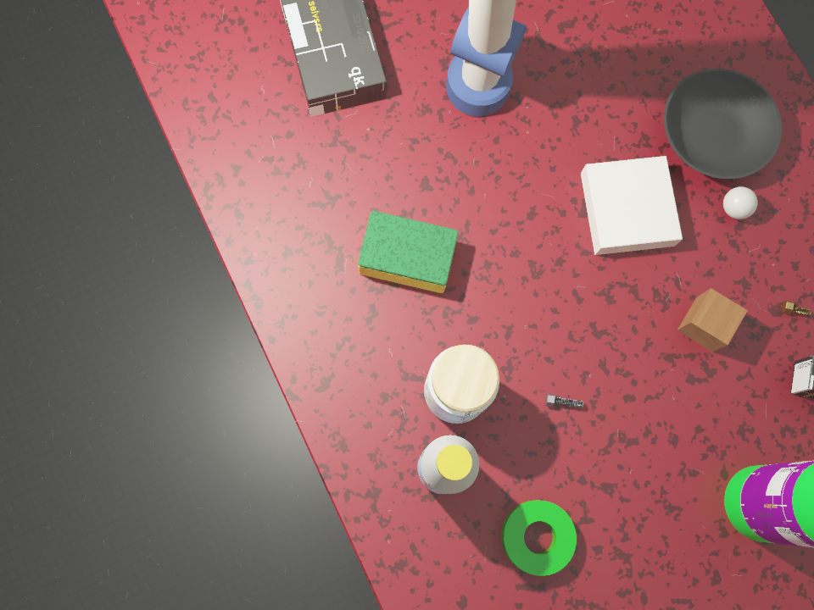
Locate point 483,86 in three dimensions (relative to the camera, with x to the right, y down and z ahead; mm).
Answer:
(82, -233, 925)

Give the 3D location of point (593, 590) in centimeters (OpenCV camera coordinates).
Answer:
(18.6, 28.4, 85.9)

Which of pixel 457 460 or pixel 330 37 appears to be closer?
pixel 457 460

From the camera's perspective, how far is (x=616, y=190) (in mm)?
922

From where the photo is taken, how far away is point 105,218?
162.5cm

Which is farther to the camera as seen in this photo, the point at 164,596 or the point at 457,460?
the point at 164,596

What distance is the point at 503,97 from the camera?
0.938 m

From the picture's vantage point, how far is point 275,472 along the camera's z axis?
1.532 m

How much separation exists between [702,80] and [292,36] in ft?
1.490

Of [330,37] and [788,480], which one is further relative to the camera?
[330,37]

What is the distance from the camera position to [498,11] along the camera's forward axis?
74.1 cm

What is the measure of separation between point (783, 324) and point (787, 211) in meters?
0.129

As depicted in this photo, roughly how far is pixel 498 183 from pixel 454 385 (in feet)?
0.877

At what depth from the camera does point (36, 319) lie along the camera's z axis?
5.184 ft

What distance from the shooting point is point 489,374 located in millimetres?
793

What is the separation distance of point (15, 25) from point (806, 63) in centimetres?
157.5

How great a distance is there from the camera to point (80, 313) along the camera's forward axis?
5.200 ft
